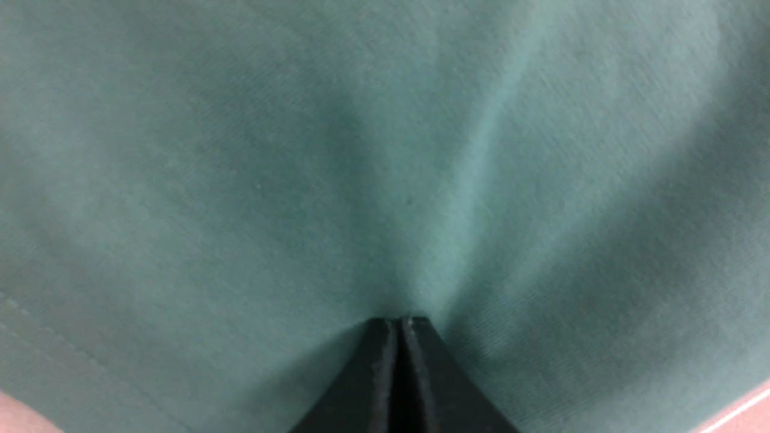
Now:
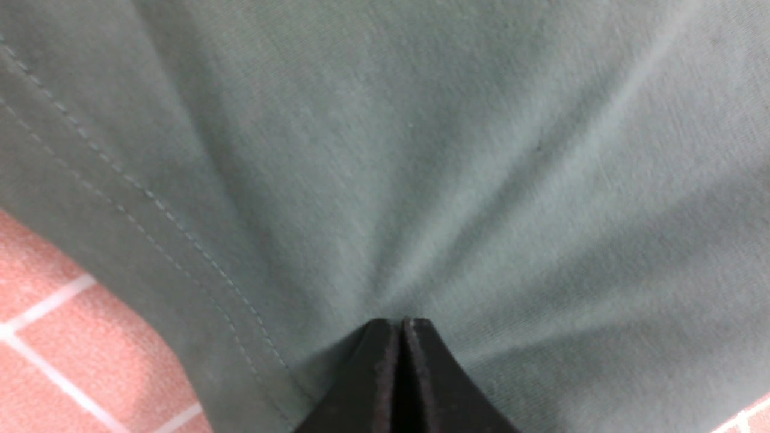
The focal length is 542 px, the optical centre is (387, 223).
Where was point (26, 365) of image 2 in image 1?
out of view
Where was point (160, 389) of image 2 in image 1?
out of view
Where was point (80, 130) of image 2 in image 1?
out of view
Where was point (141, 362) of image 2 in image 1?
out of view
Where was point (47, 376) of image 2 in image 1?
out of view
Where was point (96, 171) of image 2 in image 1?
out of view
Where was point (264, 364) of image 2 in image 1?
out of view
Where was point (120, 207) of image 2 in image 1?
out of view
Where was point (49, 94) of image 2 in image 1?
out of view
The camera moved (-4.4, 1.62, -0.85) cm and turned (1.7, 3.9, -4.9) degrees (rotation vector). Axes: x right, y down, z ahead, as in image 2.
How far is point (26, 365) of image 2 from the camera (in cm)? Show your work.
Match in image 1: out of view, so can't triangulate
Depth by eye ≈ 10.6 cm
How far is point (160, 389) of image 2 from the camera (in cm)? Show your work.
Match in image 1: out of view, so can't triangulate
Depth by eye ≈ 11.6 cm
